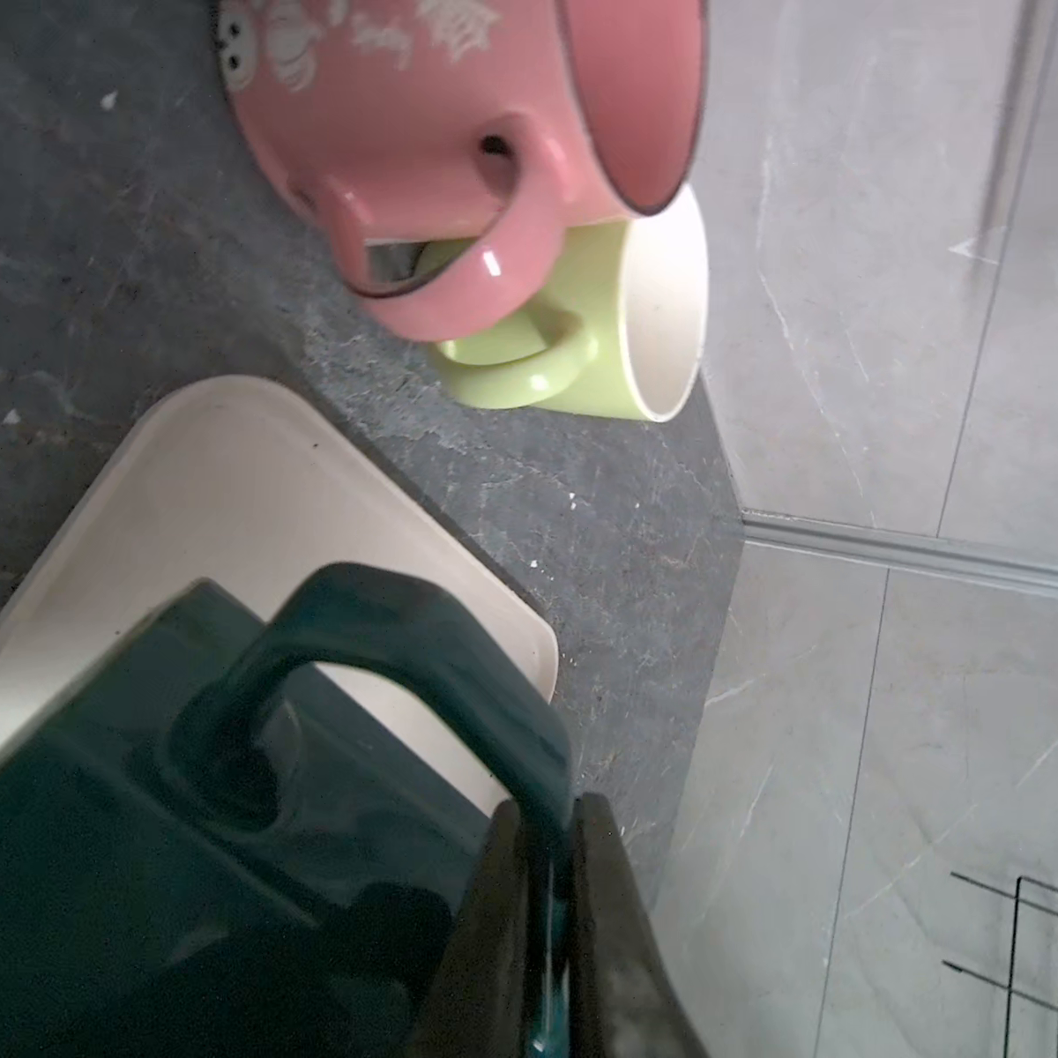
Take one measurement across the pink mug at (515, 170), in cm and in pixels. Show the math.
True size: about 12.7 cm
Endpoints: (264, 170), (687, 170)
Size in pixels = 687 - 264 = 423 px
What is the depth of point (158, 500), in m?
0.169
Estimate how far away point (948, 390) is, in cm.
53.3
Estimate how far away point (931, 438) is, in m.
0.595
